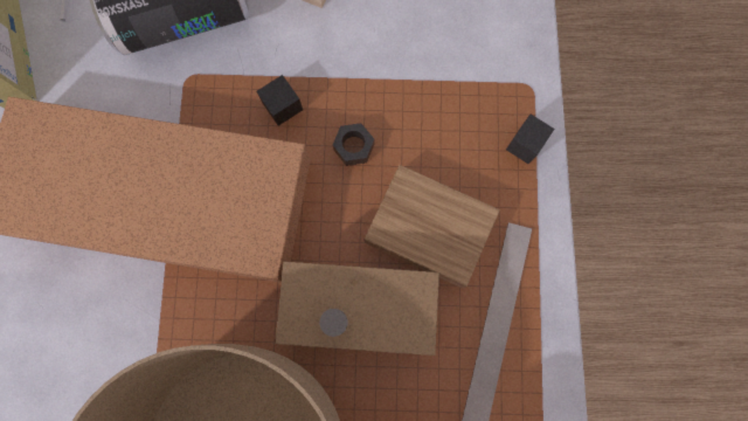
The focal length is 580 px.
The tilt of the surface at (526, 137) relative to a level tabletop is 1°.
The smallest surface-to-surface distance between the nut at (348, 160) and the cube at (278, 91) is 4 cm.
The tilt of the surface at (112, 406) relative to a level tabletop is 88°.
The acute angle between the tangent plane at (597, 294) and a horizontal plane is 0°.
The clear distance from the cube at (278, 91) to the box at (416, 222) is 10 cm.
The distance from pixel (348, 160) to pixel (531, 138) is 16 cm.
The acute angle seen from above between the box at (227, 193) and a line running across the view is 10°.
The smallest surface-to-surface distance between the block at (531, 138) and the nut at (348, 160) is 12 cm.
